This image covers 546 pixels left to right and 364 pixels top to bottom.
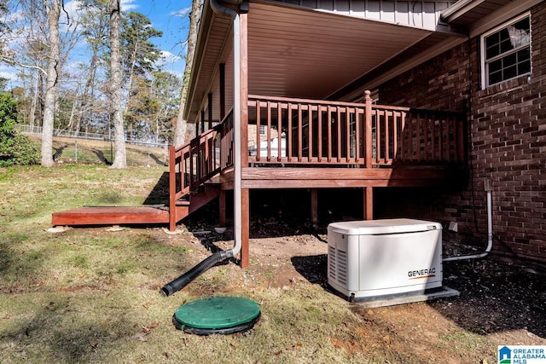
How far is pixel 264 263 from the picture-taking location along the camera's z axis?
4.71 metres

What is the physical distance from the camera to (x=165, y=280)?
13.2 feet

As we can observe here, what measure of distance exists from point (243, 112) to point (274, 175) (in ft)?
3.12

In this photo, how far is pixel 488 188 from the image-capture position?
513 cm

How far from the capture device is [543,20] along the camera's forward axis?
443 centimetres

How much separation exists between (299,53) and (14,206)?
7.15 metres

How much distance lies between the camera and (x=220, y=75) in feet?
21.6

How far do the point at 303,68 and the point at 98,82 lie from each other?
20083 millimetres

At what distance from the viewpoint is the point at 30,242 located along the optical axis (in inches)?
198

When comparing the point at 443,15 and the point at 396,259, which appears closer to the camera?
the point at 396,259

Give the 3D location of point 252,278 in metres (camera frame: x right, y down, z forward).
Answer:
(-0.25, 1.19, 4.21)

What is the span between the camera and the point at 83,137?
28.5 m

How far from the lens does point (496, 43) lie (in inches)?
204

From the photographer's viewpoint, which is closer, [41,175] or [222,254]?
[222,254]

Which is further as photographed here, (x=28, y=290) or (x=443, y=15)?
(x=443, y=15)

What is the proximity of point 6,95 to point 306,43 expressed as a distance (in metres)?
14.9

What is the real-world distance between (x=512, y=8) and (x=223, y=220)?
18.6ft

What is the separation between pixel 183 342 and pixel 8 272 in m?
2.77

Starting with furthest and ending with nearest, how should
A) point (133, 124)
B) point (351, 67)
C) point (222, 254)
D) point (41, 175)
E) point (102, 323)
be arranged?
1. point (133, 124)
2. point (41, 175)
3. point (351, 67)
4. point (222, 254)
5. point (102, 323)

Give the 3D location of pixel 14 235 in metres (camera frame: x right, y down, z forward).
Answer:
(-4.07, 0.85, 5.37)

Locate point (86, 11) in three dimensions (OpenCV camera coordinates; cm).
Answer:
(-1251, -1145, 2291)

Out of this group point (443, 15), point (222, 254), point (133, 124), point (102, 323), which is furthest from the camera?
point (133, 124)

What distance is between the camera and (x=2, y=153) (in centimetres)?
1370
